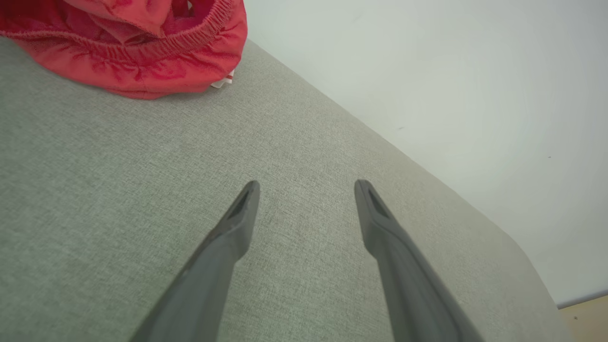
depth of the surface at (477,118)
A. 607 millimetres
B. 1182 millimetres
A

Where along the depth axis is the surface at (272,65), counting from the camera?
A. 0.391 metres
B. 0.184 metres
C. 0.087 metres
A

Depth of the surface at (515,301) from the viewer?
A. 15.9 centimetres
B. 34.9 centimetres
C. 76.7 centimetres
B

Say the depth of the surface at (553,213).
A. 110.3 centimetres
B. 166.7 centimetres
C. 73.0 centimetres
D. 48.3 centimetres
C

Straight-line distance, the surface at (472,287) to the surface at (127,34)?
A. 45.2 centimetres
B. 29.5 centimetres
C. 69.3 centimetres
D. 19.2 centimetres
A

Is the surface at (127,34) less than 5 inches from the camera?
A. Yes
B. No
B

